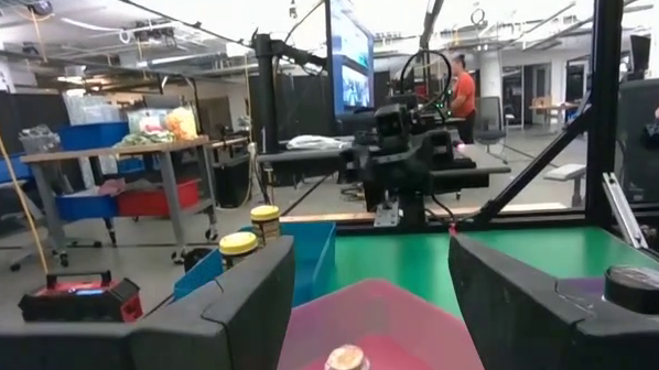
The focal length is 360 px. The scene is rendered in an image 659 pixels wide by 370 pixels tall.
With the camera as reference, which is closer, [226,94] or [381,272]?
[381,272]

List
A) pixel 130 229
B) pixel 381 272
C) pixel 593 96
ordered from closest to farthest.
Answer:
1. pixel 381 272
2. pixel 593 96
3. pixel 130 229

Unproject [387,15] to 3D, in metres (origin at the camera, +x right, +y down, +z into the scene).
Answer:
(0.784, -2.284, 4.792)

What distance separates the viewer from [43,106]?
3.741 m

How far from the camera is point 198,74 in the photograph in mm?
5291

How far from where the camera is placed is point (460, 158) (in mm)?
1080

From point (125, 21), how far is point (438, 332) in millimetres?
6083

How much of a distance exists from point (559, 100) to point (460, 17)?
181.6 centimetres

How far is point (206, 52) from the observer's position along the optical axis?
17.436ft

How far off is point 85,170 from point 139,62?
7.377 ft

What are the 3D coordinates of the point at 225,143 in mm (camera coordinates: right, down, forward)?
(-1483, -590, 5155)

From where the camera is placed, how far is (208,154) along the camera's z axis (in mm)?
3881

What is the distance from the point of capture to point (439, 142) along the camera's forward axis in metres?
0.566

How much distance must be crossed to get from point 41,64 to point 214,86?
2.125 metres

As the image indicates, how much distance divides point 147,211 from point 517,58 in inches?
196.10

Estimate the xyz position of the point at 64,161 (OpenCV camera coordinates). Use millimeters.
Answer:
(-2523, -225, 3456)

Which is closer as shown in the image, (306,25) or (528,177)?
(528,177)

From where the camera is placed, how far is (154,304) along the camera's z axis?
2415mm

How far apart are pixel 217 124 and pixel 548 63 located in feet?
15.648

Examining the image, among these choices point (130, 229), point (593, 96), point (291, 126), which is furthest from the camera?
point (130, 229)

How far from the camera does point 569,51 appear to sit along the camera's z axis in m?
4.703

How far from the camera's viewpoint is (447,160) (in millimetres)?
569

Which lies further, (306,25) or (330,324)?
(306,25)
